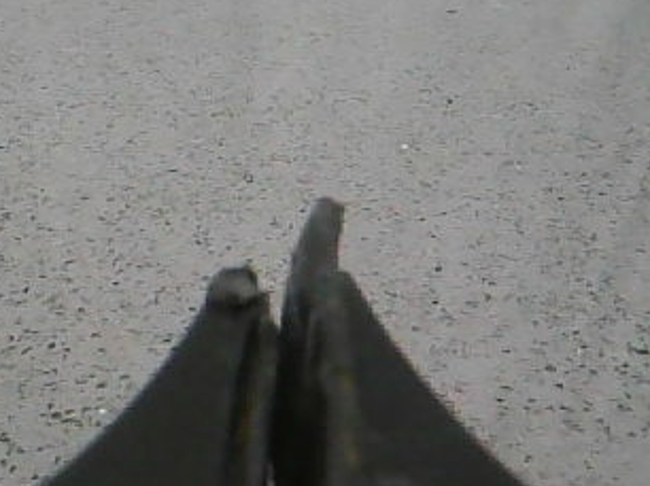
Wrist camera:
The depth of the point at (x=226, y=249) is 0.338 m.
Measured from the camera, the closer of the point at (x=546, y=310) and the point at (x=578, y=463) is the point at (x=578, y=463).
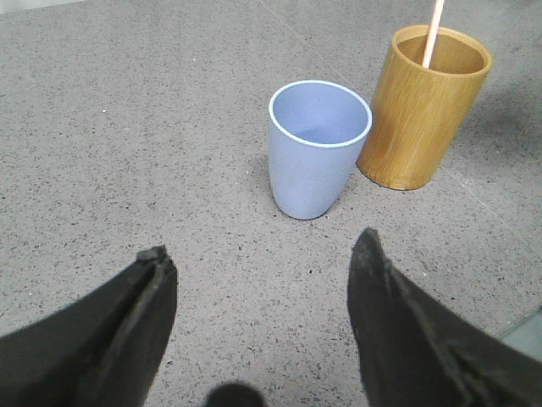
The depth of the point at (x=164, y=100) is 0.478 m.
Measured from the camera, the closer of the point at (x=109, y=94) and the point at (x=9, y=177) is the point at (x=9, y=177).
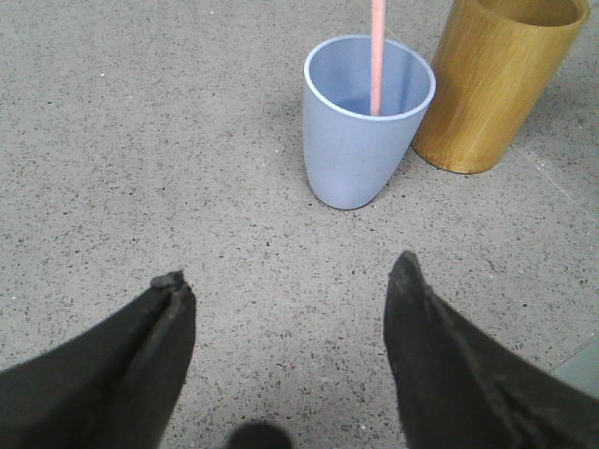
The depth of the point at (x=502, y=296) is 0.310 m.
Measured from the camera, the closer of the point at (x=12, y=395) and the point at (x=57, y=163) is the point at (x=12, y=395).
